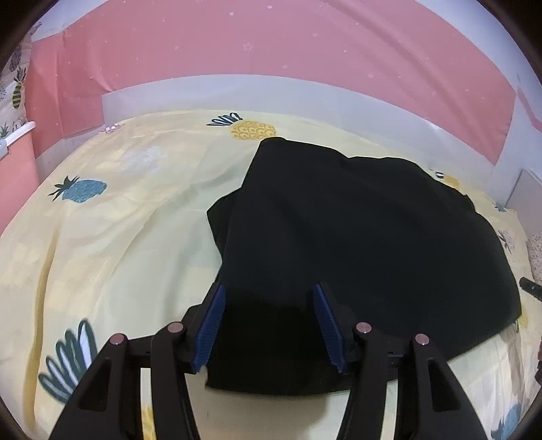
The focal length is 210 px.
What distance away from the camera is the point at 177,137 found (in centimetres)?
39.2

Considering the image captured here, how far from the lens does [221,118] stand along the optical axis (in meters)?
0.465

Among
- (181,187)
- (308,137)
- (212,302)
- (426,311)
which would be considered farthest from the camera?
(308,137)

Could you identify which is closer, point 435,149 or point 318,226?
point 318,226

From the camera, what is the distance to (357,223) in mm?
186

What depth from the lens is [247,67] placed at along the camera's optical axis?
0.431 metres

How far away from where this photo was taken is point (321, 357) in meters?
0.113

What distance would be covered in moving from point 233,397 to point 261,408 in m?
0.020

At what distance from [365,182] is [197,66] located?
1.810 ft

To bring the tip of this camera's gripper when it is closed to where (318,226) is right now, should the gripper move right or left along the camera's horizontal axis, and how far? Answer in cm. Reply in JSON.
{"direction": "right", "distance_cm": 4.5}

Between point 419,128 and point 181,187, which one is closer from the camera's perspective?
point 181,187

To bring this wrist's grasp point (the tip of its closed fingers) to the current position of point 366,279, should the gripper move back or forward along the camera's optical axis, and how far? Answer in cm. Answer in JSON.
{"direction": "forward", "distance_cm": 2.1}

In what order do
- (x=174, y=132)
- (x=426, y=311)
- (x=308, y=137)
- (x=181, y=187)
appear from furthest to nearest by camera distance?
(x=308, y=137), (x=174, y=132), (x=181, y=187), (x=426, y=311)

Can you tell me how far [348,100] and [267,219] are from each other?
1.696 feet

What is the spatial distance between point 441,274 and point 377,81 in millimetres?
555

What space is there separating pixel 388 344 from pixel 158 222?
24.7cm

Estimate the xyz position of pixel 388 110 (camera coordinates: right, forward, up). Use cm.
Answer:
(35.8, 46.3, 36.0)

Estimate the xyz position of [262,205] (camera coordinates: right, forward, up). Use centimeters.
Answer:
(-0.4, 18.5, 2.4)

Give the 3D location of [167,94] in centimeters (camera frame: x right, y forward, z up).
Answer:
(-30.1, 47.4, 41.5)

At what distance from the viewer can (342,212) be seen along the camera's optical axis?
193 mm

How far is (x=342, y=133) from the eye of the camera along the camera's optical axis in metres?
0.512

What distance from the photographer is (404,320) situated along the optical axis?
12.9 centimetres

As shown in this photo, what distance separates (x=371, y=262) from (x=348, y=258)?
22 mm

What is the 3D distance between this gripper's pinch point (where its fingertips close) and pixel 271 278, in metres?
0.012

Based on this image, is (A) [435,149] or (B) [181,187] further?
(A) [435,149]

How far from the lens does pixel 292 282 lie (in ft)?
0.466

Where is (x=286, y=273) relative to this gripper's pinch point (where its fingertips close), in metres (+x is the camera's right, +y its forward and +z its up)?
(0.014, 0.015, 0.005)
